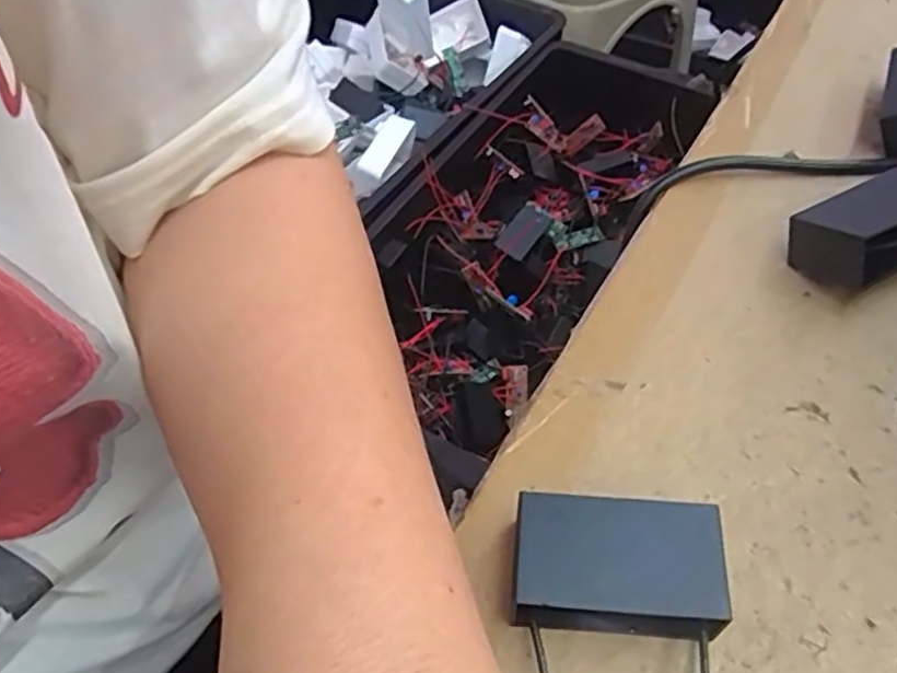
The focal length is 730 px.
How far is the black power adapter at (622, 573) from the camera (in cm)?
17.6
